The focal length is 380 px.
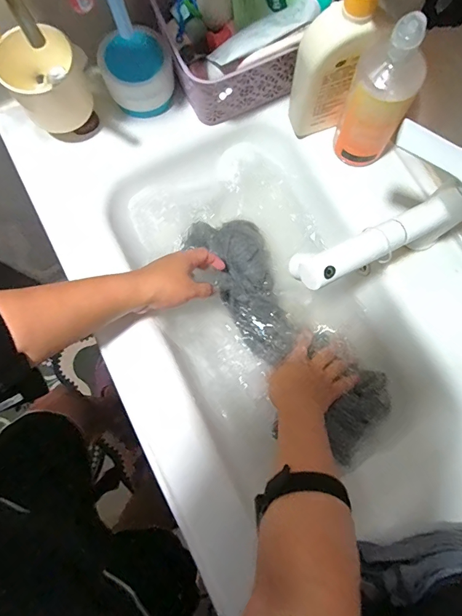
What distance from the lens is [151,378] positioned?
45.6 centimetres

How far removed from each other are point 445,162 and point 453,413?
0.322 metres

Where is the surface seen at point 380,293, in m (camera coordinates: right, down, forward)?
(0.209, -0.020, 0.530)

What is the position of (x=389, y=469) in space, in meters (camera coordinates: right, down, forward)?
(0.200, 0.204, 0.489)

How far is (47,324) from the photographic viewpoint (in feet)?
1.114

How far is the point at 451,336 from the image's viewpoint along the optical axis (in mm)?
498

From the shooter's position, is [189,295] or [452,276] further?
[452,276]

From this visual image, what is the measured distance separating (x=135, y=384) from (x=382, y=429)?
33.3 cm

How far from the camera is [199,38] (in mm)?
476

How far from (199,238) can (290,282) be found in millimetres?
152

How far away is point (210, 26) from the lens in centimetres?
46.8

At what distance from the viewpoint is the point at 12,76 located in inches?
17.24

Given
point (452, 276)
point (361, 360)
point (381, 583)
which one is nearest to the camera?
point (381, 583)

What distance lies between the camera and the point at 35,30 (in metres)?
0.326

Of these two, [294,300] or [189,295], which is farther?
[294,300]

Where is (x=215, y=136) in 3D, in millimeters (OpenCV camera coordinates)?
(-22, -243, 535)

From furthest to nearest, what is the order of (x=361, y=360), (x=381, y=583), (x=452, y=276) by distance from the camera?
(x=361, y=360), (x=452, y=276), (x=381, y=583)

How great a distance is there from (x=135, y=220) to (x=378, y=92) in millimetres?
355

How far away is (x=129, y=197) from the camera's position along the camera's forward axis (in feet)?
1.793

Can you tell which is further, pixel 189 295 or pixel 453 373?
pixel 453 373

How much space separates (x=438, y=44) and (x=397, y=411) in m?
0.446

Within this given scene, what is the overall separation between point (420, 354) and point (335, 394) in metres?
0.127

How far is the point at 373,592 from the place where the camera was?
1.266 ft
